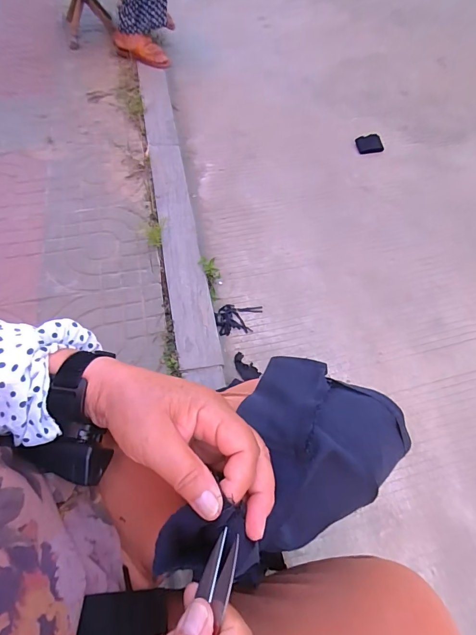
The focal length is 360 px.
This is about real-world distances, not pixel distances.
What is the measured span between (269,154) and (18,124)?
89.7 cm

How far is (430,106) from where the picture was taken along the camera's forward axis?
157.1 centimetres

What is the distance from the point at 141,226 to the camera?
102.0 centimetres

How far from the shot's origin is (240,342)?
1002 millimetres

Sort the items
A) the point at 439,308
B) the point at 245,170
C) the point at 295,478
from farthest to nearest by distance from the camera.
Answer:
the point at 245,170 > the point at 439,308 > the point at 295,478

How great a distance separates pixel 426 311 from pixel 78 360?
103.2 cm

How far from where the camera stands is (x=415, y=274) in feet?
3.760

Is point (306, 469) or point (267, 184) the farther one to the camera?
point (267, 184)

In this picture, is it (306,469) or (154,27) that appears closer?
(306,469)

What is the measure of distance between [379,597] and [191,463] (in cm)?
20.8

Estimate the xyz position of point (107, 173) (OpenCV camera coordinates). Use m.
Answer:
(-0.415, -0.458, 1.149)

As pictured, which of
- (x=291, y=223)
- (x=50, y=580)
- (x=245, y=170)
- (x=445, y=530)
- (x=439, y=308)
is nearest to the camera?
(x=50, y=580)

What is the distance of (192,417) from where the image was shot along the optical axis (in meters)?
0.251

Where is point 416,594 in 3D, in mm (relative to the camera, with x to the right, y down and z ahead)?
(145, 225, 294)

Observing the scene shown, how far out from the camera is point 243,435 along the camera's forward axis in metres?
0.244

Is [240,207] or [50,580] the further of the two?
[240,207]

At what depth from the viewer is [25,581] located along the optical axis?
19.9cm

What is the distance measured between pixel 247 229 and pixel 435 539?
37.94 inches

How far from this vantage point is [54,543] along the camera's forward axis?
235 mm

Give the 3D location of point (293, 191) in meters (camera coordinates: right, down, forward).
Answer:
(0.197, -0.446, 1.282)

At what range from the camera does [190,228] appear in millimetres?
1039

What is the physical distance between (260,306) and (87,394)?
803 mm

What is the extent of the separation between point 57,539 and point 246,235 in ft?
3.436
